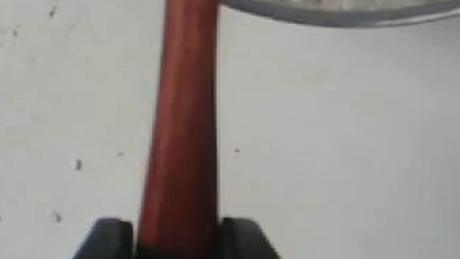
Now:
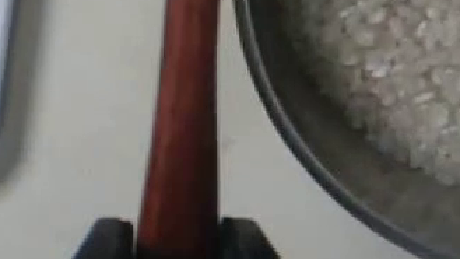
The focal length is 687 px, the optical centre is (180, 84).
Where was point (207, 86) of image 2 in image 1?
moved
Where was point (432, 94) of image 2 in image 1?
out of view
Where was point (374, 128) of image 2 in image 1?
out of view
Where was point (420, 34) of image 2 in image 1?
out of view
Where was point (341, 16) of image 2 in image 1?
out of view
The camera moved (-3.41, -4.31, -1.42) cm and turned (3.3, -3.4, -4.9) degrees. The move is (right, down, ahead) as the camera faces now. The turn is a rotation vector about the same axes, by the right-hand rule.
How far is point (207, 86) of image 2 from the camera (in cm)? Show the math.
In image 1: it moved, so can't triangulate
Depth ≈ 10.0 cm
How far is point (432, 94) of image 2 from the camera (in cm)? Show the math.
In image 1: out of view, so can't triangulate
Depth ≈ 15.9 cm
